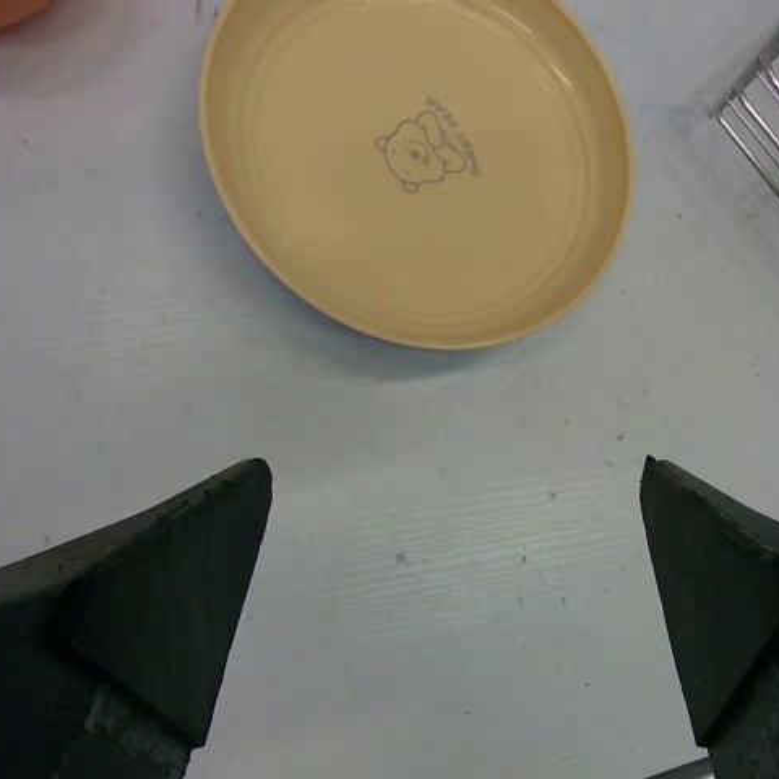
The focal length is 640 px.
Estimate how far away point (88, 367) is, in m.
0.277
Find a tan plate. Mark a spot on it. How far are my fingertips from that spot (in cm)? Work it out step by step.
Where the fingertips would meet: at (449, 499), depth ≈ 14.8 cm
Tan plate: at (417, 163), depth ≈ 29.9 cm
Forward = object depth - fingertip depth = 29.9 - 14.8 = 15.1 cm
Right of the fingertips ≈ -2.3 cm
Down from the fingertips ≈ -13.4 cm
Distance = √(forward² + right² + down²) = √(15.1² + (-2.3)² + (-13.4)²) = 20.3 cm
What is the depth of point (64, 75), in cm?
27.9
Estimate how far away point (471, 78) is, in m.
0.310
